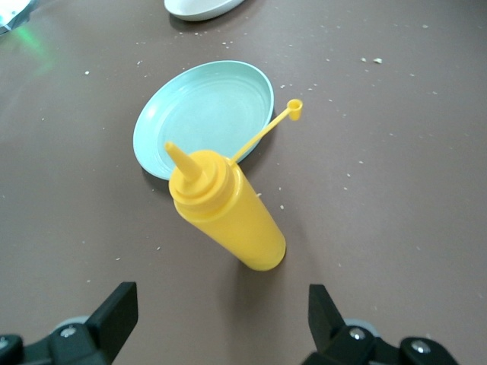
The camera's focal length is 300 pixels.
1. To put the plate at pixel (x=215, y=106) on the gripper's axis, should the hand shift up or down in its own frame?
up
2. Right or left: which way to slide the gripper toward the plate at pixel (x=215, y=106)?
left
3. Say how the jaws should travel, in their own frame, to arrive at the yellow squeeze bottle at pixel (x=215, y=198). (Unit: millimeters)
left 6 mm, then up 51 mm, then forward 10 mm
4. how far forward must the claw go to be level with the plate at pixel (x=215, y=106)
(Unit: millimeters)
265 mm
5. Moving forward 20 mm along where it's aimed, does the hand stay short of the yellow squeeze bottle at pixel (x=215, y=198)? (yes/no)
no
